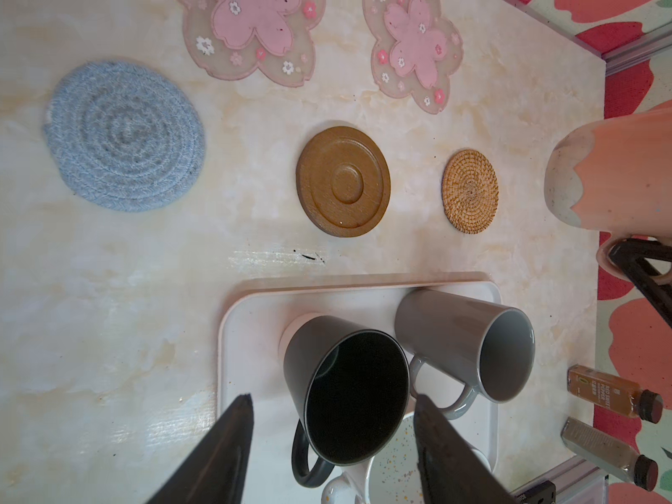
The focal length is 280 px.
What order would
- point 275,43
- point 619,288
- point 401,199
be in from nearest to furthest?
point 275,43 < point 401,199 < point 619,288

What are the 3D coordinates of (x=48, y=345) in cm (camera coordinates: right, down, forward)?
(-21.2, 6.4, 20.7)

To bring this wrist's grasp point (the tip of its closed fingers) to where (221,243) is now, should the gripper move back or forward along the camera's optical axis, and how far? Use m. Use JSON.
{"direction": "forward", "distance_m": 0.161}

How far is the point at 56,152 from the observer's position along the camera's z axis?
200mm

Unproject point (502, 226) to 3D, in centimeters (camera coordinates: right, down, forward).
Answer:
(25.0, -3.7, 42.6)

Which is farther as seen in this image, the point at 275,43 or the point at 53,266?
the point at 275,43

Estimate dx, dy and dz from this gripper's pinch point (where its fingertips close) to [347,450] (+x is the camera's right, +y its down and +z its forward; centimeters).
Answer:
(1.0, 8.6, 11.3)

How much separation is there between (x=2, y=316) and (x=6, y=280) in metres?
0.02

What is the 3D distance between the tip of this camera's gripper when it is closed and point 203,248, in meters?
0.20

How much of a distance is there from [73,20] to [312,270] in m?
0.26

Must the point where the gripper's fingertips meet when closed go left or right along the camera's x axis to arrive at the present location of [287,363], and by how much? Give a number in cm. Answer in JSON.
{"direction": "left", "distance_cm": 4.0}

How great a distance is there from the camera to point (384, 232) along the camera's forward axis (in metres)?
0.33

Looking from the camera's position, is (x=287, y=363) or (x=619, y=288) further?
(x=619, y=288)

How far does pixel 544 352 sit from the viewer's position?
485mm

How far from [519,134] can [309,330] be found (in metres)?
0.43

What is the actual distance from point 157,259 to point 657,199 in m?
0.37

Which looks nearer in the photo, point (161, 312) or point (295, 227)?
point (161, 312)

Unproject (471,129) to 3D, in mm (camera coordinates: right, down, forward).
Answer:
(188, -159, 392)

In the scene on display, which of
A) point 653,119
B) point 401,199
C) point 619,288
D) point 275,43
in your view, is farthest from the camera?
point 619,288

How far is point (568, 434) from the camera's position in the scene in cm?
50.7

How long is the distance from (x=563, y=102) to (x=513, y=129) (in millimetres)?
150

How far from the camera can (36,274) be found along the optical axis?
7.96 inches

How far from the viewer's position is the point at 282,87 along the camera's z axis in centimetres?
27.5

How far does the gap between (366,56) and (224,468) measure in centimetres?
35.9

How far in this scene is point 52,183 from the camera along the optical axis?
204 mm

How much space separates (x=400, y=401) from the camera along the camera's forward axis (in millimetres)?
223

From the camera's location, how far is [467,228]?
1.265 feet
